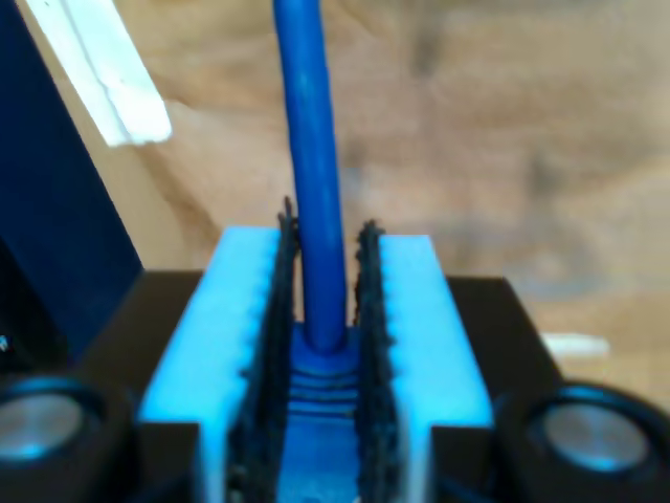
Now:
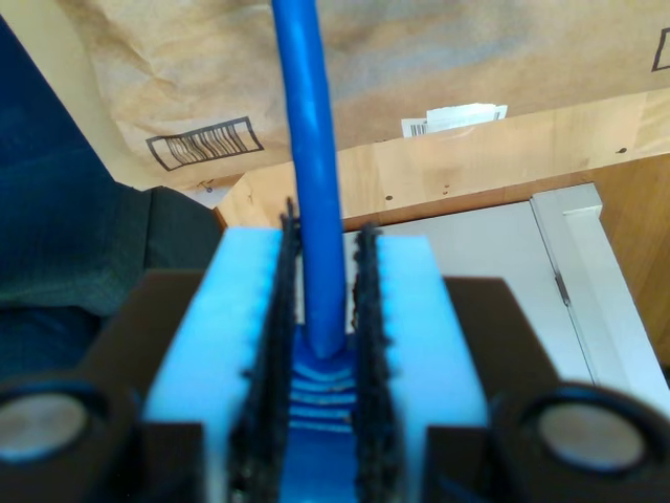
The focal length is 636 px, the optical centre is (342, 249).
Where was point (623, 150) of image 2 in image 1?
out of view
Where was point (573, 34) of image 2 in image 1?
out of view
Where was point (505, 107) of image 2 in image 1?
[611, 343]
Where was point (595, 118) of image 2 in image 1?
out of view
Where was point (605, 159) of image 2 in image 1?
out of view
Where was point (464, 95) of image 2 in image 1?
[566, 326]
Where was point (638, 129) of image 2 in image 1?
out of view
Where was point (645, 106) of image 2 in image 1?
out of view
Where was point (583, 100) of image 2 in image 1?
out of view
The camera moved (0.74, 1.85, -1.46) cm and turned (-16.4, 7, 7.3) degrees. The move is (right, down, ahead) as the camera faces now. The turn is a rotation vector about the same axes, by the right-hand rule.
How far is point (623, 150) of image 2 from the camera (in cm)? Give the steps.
In image 1: out of view, so can't triangulate
Depth by eye ≈ 65.0 cm
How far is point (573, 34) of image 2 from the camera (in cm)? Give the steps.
In image 1: out of view, so can't triangulate
Depth by eye ≈ 40.1 cm
